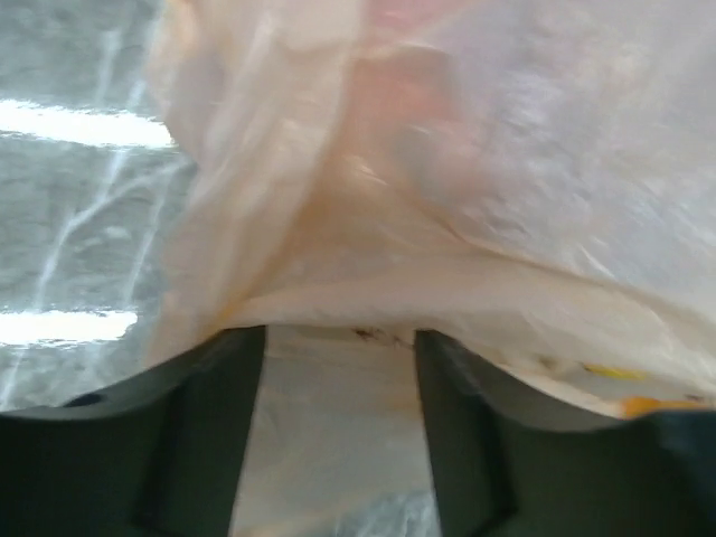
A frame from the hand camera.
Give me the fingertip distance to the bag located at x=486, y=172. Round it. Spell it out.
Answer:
Nine centimetres
